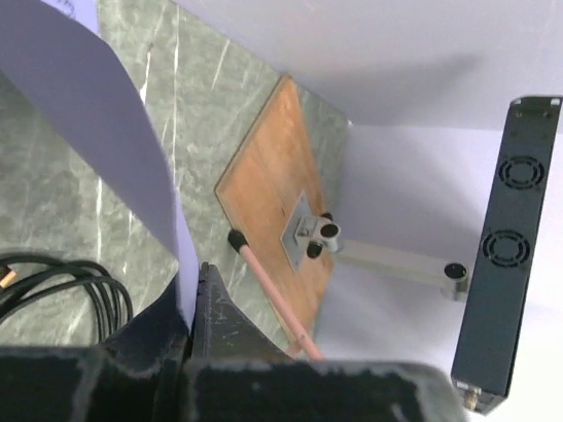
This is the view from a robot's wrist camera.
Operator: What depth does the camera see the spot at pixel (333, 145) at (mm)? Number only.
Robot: 864
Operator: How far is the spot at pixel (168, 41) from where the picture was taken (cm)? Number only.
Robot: 40.0
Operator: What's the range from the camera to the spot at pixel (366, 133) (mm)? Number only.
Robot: 962
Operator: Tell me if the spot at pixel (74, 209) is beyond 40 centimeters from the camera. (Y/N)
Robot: N
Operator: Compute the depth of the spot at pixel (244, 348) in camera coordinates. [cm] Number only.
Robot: 7.7
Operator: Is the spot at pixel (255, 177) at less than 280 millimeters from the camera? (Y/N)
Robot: N
